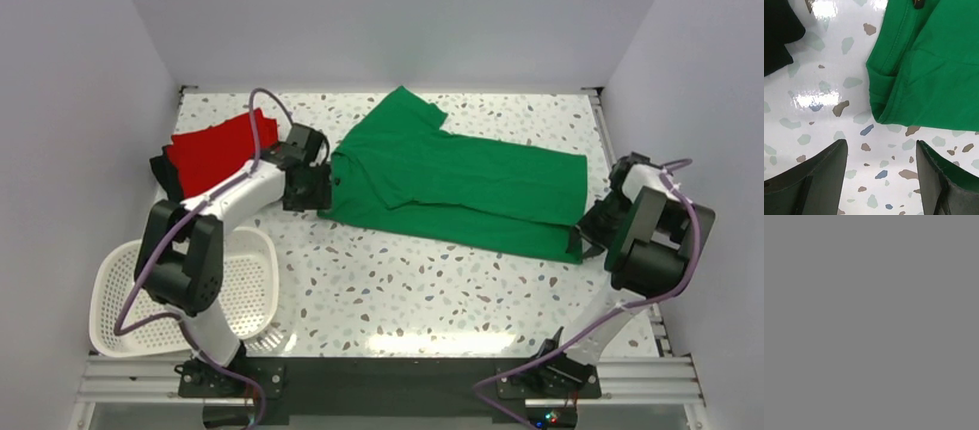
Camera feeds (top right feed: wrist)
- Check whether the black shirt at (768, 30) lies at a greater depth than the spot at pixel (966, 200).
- Yes
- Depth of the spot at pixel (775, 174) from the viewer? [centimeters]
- It's roughly 22.3 cm from the lens.
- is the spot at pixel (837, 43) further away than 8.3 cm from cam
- Yes
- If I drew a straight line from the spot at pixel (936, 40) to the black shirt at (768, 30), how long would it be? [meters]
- Approximately 0.124 m.
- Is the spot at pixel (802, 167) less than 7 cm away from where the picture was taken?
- No
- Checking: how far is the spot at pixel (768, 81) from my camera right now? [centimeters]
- I'd estimate 18.6 cm.
